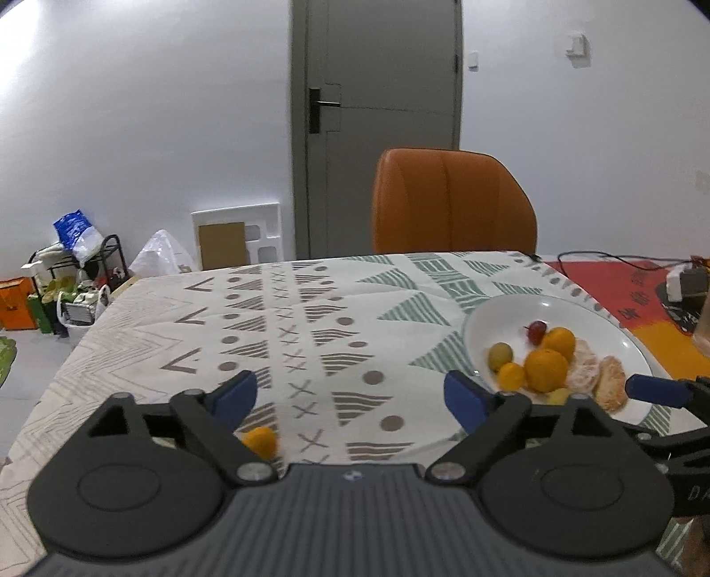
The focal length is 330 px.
From where this photo was taken, how far away is the point at (456, 64)? No need to be exact. 1.4 metres.
I'm trying to tell which is farther from the camera, the point at (438, 118) or the point at (499, 523). The point at (438, 118).
Depth to the point at (192, 156), please. No need to be exact. 1.4 metres.
please estimate depth for the point at (382, 358)
No need to be exact. 0.3 metres.
How far is it from the point at (156, 125) over to the point at (489, 121)? No need to be exact. 1.6 metres.
Guess how far the point at (489, 121) is from the lens. No need to be exact. 1.3 metres.
I'd like the distance from the camera to the point at (156, 125). No need to be exact. 1.3 metres.
